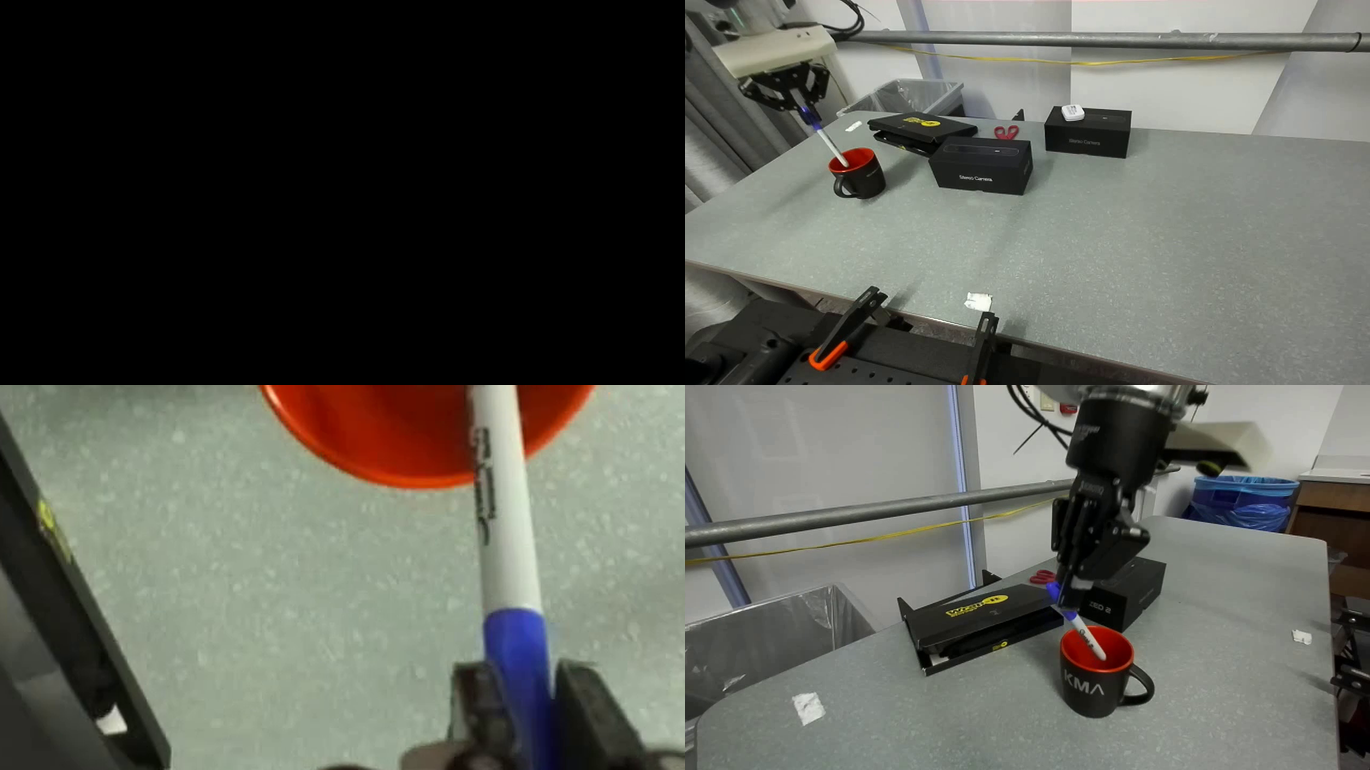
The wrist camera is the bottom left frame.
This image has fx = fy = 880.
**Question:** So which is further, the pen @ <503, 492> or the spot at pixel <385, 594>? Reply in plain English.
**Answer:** Measured from the camera, the farther of the pen @ <503, 492> and the spot at pixel <385, 594> is the spot at pixel <385, 594>.

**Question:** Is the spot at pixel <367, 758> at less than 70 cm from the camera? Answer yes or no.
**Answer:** Yes

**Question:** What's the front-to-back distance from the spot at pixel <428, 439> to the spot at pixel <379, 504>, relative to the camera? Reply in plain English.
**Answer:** The camera's distance to the spot at pixel <379, 504> is greater than its distance to the spot at pixel <428, 439> by 8.7 cm.

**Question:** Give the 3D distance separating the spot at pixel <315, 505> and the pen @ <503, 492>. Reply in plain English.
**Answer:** Between the spot at pixel <315, 505> and the pen @ <503, 492>, the distance is 15.7 cm.

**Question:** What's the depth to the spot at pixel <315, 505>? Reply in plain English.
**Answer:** The camera is separated from the spot at pixel <315, 505> by 33.7 cm.

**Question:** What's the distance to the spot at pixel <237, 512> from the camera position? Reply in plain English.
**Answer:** The camera depth at the spot at pixel <237, 512> is 34.0 cm.

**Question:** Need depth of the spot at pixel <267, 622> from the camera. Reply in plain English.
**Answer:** The camera's distance to the spot at pixel <267, 622> comes out to 36.7 cm.

